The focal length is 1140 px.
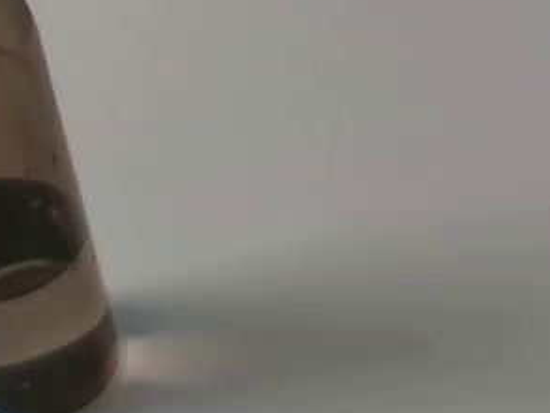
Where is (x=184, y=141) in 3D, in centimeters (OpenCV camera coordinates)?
(-4.2, -3.0, 53.9)

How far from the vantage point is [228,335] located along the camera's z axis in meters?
0.461

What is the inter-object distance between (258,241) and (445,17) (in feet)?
0.573

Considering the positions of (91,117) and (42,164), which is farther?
(91,117)

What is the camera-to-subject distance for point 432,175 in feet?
1.692

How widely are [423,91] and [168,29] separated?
0.451 feet

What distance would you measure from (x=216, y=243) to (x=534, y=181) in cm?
14.4

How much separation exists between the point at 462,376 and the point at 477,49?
7.71 inches

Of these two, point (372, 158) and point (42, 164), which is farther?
point (372, 158)

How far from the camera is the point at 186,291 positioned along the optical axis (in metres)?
0.477

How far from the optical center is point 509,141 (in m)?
0.528

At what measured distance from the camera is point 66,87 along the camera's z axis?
569 mm

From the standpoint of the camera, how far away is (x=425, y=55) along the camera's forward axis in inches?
22.49

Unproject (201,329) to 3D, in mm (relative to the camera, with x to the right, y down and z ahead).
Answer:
(-30, 50, 464)

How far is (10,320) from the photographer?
393mm

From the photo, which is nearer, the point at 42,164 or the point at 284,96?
the point at 42,164

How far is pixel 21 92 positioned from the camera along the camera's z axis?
34.3cm

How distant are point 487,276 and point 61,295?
0.591 ft

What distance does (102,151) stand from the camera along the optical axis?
53.7 cm

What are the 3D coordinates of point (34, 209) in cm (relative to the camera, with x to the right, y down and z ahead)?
(-7.7, 0.1, 37.0)

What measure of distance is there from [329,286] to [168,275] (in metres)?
0.069
